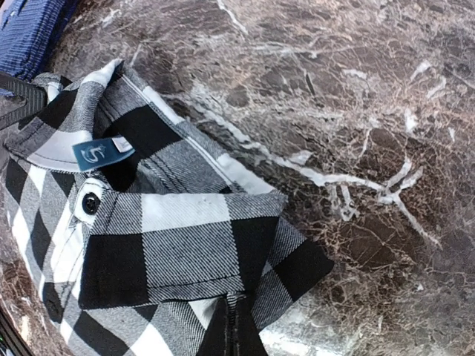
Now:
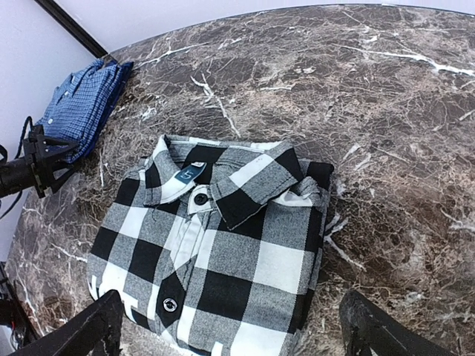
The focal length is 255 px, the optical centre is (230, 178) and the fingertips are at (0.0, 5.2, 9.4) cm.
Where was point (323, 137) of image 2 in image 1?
[379, 44]
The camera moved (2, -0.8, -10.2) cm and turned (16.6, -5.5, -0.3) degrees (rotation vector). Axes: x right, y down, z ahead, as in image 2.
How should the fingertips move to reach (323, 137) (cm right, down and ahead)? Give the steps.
In image 1: (379, 44)
Lens distortion: too large to triangulate
Estimated depth ≈ 25.0 cm
Right of the camera ≈ 9.7 cm
Down from the camera ≈ -4.2 cm
Offset = (right, down, depth) - fingertips = (9.7, -4.2, 25.0) - (0.0, 5.2, 9.4) = (9.7, -9.4, 15.6) cm
Between the fingers? no
